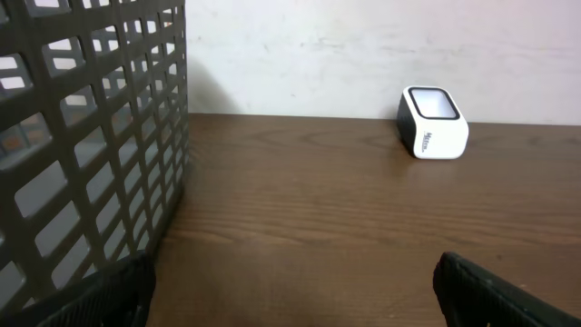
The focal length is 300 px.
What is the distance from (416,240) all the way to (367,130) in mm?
287

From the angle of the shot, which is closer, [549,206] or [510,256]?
[510,256]

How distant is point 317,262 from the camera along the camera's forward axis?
0.307m

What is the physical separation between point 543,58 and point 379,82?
0.318m

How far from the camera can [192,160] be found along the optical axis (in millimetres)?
459

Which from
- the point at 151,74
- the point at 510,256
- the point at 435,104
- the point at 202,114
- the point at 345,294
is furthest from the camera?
the point at 202,114

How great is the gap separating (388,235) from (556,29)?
0.539 m

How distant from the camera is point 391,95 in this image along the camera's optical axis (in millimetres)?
599

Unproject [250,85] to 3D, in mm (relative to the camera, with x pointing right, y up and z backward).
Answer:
(-84, 154, -581)

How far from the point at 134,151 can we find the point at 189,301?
0.145 m

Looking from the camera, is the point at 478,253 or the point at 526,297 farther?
the point at 478,253

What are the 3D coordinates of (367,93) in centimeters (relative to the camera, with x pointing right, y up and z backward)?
(15.0, 14.4, -59.6)

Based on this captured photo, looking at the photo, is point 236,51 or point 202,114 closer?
point 236,51

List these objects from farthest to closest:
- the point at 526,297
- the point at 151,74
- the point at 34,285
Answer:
the point at 151,74 → the point at 34,285 → the point at 526,297

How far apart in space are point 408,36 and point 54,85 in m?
0.562

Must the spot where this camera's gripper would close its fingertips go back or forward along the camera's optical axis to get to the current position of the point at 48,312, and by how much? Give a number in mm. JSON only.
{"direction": "back", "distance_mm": 36}

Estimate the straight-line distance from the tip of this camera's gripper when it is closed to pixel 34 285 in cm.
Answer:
11.1

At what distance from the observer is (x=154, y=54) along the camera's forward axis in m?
0.230

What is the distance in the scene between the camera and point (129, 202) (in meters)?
0.205

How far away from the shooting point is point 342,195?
40.3 centimetres

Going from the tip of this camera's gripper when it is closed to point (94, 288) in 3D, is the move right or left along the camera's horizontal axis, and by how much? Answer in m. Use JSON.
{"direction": "left", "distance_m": 0.047}

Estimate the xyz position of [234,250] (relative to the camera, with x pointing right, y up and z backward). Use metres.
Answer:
(-0.062, -0.092, -0.315)

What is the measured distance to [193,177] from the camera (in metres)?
0.422

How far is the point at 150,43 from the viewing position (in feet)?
0.714

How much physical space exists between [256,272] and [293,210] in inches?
4.02

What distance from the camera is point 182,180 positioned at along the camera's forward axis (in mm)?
365

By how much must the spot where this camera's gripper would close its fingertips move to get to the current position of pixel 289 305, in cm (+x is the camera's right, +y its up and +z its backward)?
(-0.3, -9.4, -17.0)
